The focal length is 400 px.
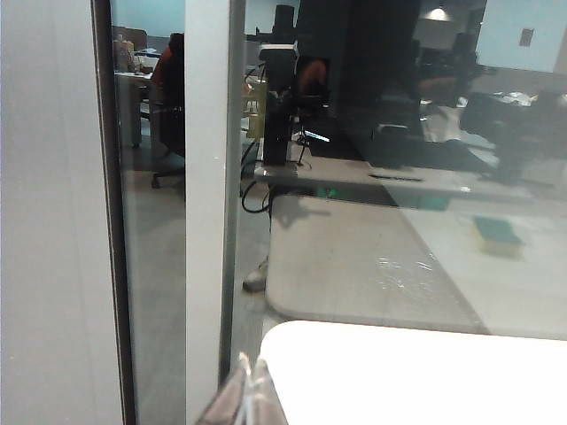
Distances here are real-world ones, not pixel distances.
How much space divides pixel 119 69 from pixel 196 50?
0.094m

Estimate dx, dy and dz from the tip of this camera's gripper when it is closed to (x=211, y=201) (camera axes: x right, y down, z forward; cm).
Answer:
(-6.3, -4.9, 27.0)

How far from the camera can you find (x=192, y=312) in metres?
0.407

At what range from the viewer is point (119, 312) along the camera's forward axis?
0.452 metres

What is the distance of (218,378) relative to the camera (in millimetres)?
438

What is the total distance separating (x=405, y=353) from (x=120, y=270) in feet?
1.080

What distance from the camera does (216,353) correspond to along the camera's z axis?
42.6 centimetres

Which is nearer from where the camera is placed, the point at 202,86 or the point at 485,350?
the point at 202,86

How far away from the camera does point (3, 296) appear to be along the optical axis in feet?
1.425

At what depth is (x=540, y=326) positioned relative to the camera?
0.516 meters

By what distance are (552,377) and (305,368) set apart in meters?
0.272

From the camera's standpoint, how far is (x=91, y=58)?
35.4cm

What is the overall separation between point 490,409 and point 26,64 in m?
0.533

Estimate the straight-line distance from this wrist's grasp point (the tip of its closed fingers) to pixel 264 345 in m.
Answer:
0.370

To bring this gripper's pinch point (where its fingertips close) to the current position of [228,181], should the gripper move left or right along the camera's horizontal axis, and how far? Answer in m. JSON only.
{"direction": "left", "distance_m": 0.048}

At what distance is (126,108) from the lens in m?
0.380

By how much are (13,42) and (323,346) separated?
16.57 inches

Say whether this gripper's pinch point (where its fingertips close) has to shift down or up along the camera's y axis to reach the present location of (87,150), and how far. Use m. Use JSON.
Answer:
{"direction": "up", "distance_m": 0.097}

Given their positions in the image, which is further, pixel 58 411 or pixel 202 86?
pixel 58 411

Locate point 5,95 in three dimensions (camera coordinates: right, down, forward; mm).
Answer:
(-257, -107, 362)

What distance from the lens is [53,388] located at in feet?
1.574

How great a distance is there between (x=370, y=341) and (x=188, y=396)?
0.215 meters

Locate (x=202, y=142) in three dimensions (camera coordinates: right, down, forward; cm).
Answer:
(-7.6, -6.1, 34.4)

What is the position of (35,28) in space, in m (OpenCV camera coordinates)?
(-0.218, -0.158, 0.343)
